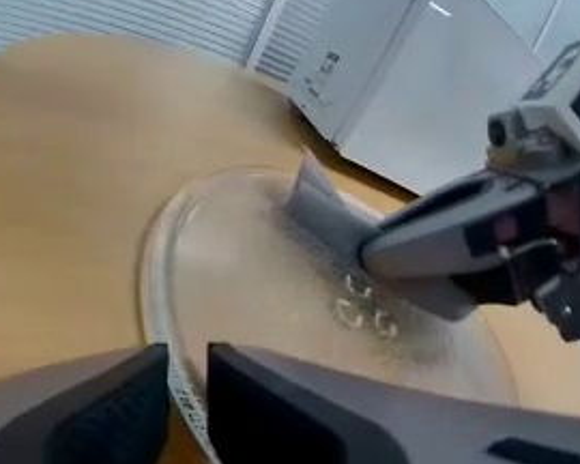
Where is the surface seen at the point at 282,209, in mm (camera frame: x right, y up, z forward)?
(-5, 15, 227)

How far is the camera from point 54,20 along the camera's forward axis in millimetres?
576

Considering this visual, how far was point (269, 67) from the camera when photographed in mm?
892

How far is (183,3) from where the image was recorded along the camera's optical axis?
0.690 m

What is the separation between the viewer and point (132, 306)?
0.120m

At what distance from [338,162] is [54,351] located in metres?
0.409

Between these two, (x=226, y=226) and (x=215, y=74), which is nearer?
(x=226, y=226)

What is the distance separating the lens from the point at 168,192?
19.1cm

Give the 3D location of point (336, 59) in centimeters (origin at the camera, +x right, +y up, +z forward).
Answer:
(7.8, 24.5, 44.4)

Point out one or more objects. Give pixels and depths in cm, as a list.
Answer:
- cloth (331,209): 21.3 cm
- plate (254,269): 16.8 cm

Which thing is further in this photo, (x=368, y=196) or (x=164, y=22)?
(x=164, y=22)

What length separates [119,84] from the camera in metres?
0.288

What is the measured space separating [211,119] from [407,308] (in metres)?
0.263

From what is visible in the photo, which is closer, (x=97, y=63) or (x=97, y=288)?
(x=97, y=288)

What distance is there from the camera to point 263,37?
2.699 ft

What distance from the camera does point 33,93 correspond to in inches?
7.33

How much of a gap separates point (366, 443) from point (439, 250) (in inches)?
5.64
